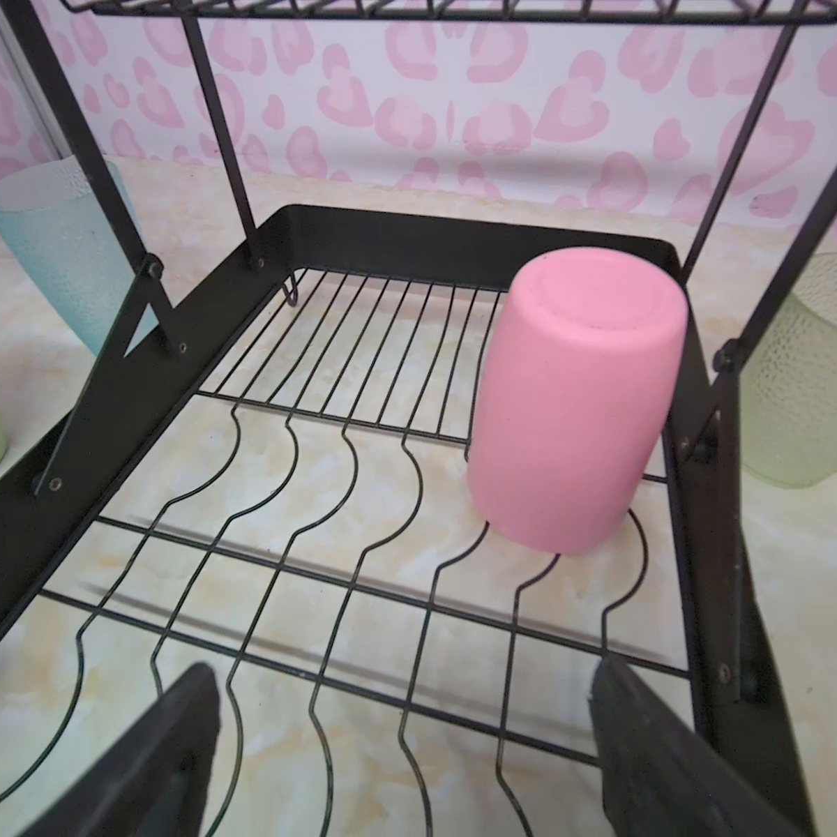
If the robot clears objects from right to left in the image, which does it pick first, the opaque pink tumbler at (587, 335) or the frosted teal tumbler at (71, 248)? the opaque pink tumbler
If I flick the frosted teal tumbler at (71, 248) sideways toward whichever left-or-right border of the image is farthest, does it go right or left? right
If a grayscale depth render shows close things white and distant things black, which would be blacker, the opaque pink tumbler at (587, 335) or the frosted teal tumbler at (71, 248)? the frosted teal tumbler
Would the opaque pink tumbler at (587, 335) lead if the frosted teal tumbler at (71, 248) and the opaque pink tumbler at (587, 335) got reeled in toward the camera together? yes
